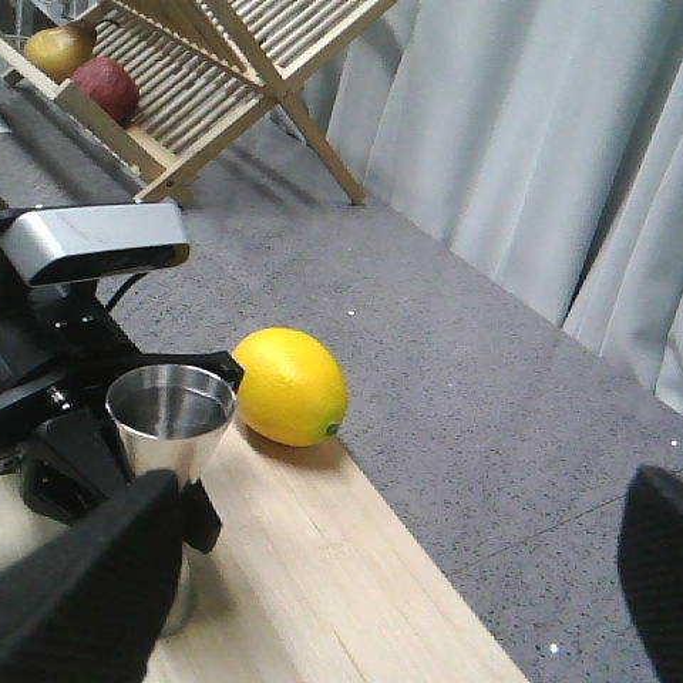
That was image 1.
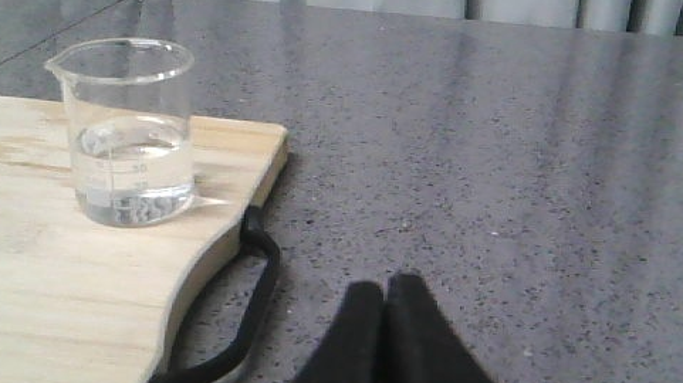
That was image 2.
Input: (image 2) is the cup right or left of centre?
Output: left
